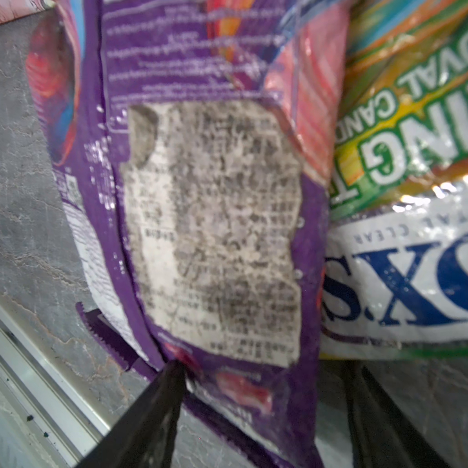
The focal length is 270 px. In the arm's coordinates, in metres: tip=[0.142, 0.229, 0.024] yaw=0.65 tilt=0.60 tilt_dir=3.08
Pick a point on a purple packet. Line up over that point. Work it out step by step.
Purple packet: at (213, 201)
Spot straight below the gripper: (258, 375)
Gap right in the picture ≈ 0.006 m, ignoring height (the point only appears left of the landing spot because of the viewpoint)
Gap up in the picture ≈ 0.059 m
Picture right, in the arm's axes = (cos(yaw), sin(yaw)) = (cos(0.65), sin(0.65)) = (0.796, 0.605)
Picture up, in the arm's axes = (-sin(yaw), cos(yaw)) = (-0.605, 0.796)
Move = gap right × picture right + gap up × picture up = 0.006 × (0.796, 0.605) + 0.059 × (-0.605, 0.796) = (-0.031, 0.051) m
Target = tip + move = (0.142, 0.229) + (-0.031, 0.051) = (0.111, 0.280) m
Distance to move = √((-0.031)² + 0.051²) = 0.060 m
Already lined up (within 0.02 m)? 0.060 ≥ 0.02, so no
